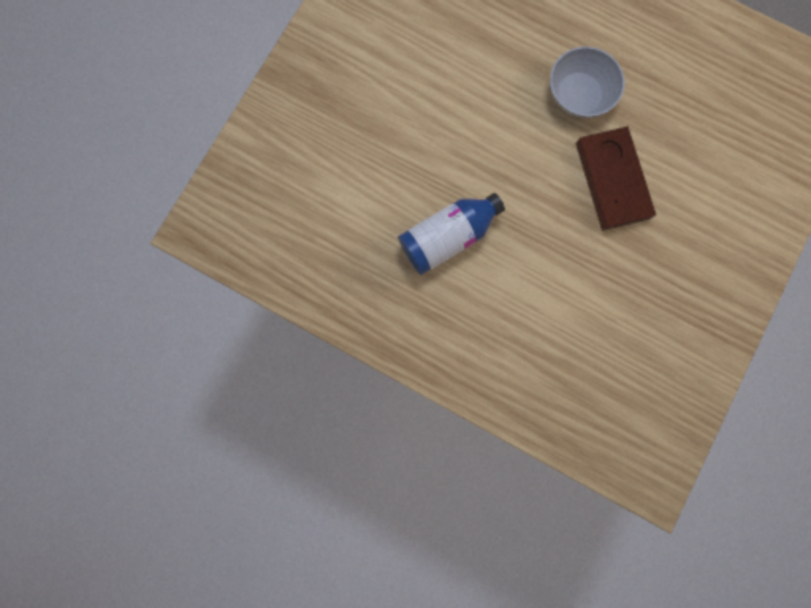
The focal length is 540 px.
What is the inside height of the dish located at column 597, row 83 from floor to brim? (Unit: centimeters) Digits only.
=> 3.3
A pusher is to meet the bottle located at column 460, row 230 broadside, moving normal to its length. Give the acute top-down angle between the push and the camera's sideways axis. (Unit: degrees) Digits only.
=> 59
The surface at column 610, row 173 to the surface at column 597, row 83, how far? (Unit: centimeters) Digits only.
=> 15.0
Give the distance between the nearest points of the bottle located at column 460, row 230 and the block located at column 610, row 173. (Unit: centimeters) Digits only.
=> 13.7
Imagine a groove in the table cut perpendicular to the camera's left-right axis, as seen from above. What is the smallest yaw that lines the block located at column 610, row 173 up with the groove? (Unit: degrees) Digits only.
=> 14
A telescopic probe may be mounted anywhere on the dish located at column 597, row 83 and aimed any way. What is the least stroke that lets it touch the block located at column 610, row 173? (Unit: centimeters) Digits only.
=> 2.3
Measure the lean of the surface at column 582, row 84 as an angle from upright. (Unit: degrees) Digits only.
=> 90
